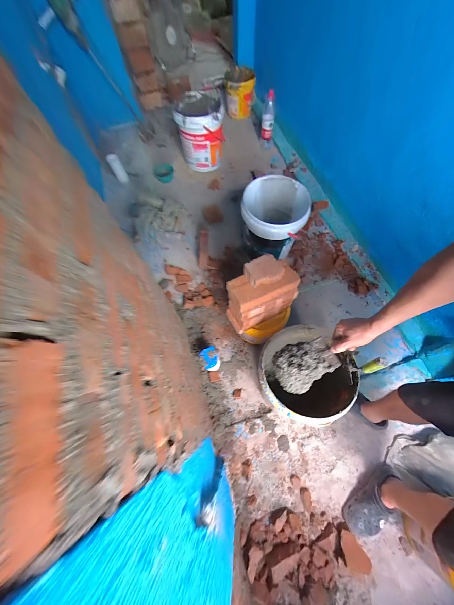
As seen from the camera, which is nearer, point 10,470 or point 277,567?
point 10,470

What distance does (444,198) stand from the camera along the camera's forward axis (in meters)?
0.843

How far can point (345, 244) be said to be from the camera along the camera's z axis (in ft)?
4.327

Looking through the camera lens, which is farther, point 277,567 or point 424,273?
point 277,567

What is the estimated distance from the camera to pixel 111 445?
0.226 metres

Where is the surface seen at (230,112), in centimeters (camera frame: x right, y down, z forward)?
(3.4, -145.0, 173.2)

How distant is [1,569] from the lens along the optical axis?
0.112 m

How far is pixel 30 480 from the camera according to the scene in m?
0.138

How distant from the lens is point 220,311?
1.182m

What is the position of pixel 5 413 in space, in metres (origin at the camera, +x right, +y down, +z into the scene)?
(-0.139, 0.070, 0.139)

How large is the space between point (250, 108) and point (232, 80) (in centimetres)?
21.7

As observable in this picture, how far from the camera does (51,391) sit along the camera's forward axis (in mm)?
175

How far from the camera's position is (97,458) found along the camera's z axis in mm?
202

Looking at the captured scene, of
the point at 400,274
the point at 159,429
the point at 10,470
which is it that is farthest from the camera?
the point at 400,274

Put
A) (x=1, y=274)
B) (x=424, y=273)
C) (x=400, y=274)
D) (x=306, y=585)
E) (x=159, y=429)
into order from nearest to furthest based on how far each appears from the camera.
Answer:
(x=1, y=274) → (x=159, y=429) → (x=424, y=273) → (x=306, y=585) → (x=400, y=274)

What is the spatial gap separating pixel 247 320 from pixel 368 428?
714 mm

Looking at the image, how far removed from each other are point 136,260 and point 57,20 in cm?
150.8

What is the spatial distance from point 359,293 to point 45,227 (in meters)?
1.325

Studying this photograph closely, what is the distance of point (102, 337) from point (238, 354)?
855 millimetres

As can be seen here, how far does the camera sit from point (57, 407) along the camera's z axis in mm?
176

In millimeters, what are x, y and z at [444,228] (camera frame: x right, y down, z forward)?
(933, -315, 921)

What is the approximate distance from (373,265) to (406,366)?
559mm

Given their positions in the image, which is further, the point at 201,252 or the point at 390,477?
the point at 201,252
